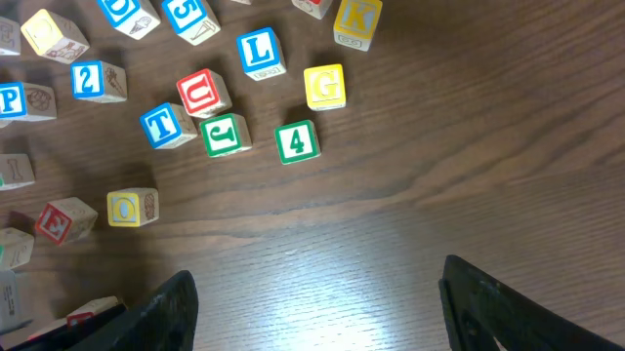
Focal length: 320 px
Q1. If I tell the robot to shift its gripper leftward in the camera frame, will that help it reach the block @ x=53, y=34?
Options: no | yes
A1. yes

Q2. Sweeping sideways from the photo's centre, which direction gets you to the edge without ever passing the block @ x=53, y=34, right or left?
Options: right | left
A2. right

